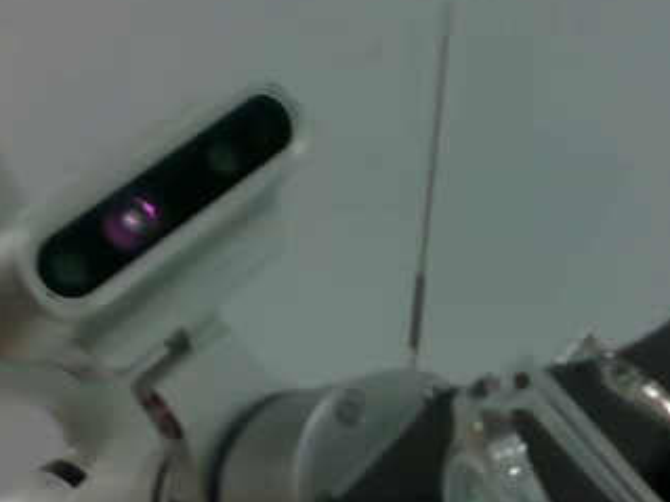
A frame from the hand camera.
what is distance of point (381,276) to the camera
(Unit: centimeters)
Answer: 71.2
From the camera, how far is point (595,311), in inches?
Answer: 28.3
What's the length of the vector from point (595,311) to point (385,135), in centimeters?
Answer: 15.7
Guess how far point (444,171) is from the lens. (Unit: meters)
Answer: 0.707
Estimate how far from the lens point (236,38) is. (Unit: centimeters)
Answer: 69.7
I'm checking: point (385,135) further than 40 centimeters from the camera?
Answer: yes
